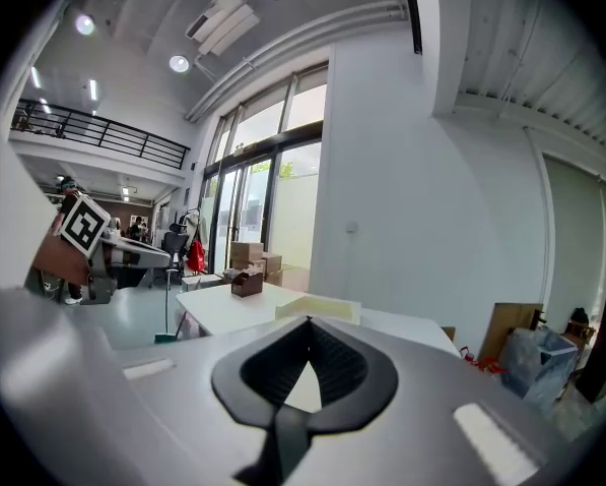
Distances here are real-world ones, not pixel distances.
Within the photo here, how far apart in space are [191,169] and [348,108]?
13.486 ft

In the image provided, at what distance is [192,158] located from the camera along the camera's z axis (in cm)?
359.1

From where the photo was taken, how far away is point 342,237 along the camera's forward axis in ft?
4.423

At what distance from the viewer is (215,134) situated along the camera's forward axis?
349.0cm

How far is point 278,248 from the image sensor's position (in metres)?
2.151

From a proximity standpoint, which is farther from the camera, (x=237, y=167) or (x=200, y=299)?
(x=237, y=167)

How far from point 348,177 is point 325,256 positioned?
2.576 ft

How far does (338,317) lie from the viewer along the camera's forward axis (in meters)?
0.623

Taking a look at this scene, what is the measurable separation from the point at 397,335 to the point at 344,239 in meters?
0.950

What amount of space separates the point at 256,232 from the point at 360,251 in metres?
1.686

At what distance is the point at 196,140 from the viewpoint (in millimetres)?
3658

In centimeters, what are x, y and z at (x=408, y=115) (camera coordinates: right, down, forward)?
(100.3, -123.2, 101.6)

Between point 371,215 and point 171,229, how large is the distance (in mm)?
2960

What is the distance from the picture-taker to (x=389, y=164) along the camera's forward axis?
1141 mm

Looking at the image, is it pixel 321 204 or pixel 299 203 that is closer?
pixel 321 204

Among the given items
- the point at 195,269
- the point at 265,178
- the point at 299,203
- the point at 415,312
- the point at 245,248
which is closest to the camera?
the point at 415,312

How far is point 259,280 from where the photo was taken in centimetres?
85.5

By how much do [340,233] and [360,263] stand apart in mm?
328

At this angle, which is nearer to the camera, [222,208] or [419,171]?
[419,171]

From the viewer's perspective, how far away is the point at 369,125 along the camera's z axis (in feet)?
4.012

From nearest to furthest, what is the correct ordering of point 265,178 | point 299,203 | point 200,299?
point 200,299 → point 299,203 → point 265,178

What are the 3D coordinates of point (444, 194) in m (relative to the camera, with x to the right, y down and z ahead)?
(1.115, -0.384, 0.909)

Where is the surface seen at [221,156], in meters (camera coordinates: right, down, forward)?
(-1.979, -2.089, 3.175)
